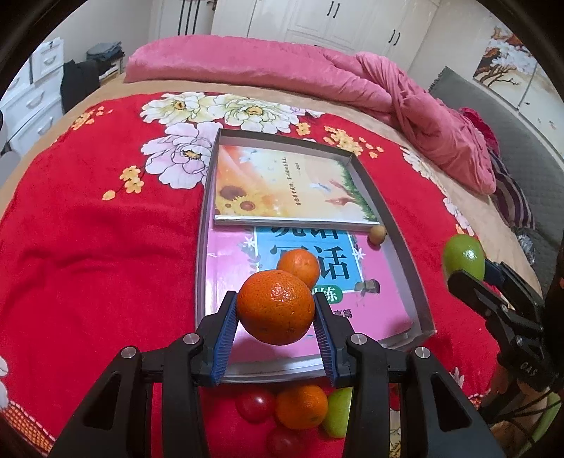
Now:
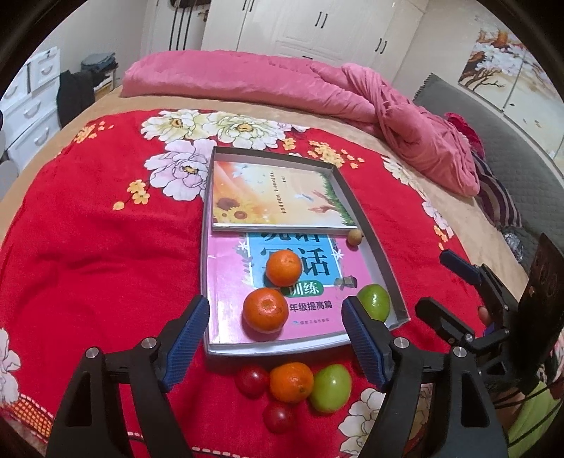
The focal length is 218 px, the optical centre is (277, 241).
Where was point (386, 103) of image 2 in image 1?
[404, 92]
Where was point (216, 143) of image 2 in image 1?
[222, 126]
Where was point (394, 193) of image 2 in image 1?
[414, 187]
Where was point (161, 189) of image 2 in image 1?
[157, 176]
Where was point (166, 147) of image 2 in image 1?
[167, 130]
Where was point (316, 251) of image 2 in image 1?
[334, 250]
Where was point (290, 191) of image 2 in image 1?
[305, 180]
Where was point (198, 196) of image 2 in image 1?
[199, 183]
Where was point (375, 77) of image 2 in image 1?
[391, 66]
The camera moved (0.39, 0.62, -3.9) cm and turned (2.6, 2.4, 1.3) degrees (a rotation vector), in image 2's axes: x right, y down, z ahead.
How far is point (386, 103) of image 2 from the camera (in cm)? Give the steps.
In image 1: (404, 92)
Lens distortion: too large to triangulate
Estimated depth ≈ 60.3 cm
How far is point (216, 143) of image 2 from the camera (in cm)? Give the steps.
In image 1: (222, 126)
Lens distortion: too large to triangulate
Estimated depth ≈ 36.1 cm
